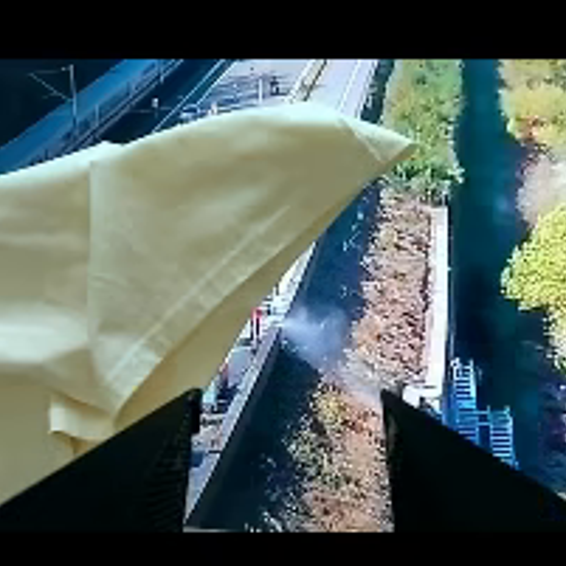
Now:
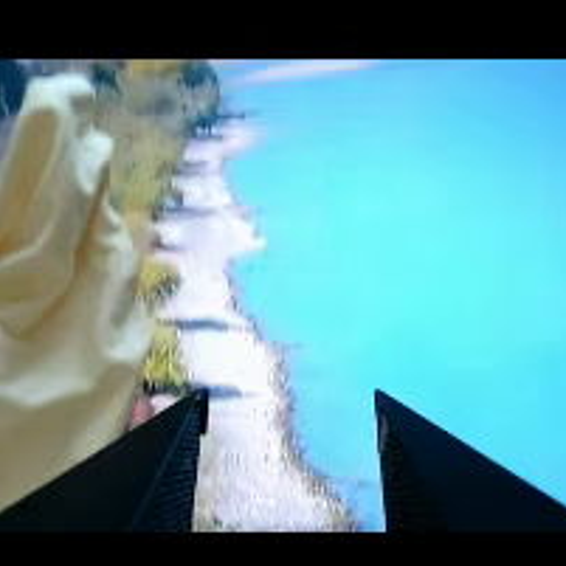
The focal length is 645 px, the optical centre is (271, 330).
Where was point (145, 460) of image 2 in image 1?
on the gripper
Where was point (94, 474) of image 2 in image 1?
on the gripper
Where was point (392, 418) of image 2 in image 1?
on the gripper
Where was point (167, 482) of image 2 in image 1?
on the gripper
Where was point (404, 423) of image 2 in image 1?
on the gripper
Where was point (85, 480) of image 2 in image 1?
on the gripper
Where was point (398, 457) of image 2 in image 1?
on the gripper
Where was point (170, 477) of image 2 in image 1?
on the gripper
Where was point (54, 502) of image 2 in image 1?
on the gripper
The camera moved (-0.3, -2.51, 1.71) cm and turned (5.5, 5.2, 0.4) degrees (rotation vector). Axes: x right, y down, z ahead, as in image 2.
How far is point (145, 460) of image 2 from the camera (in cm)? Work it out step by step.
Same point in image 1: it moves with the camera, so can't triangulate
Depth ≈ 12.7 cm
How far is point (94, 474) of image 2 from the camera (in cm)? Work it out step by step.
Same point in image 1: it moves with the camera, so can't triangulate
Depth ≈ 12.3 cm
